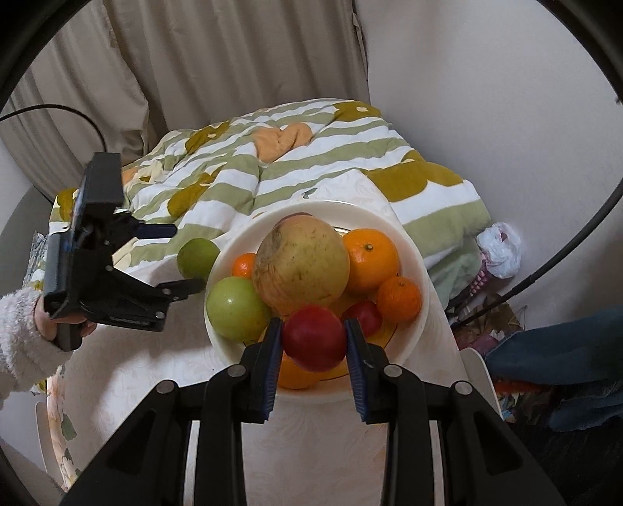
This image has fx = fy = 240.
### Give me the depth of the loose green fruit at [197, 257]. [mm]
235

### Give me the depth of the red apple at [314, 337]. [mm]
102

### Give me the depth of the spot at pixel [253, 293]. [mm]
176

### Give me the depth of the white bowl at [224, 350]. [mm]
179

### Give me the depth of the green apple at [238, 310]. [mm]
170

### Give me the depth of the spot at pixel [149, 387]. [mm]
195

### How far off is the spot at pixel [357, 379] from whoever took this picture (mm)?
80

### What depth does the camera see the spot at pixel [269, 142] at (mm)?
701

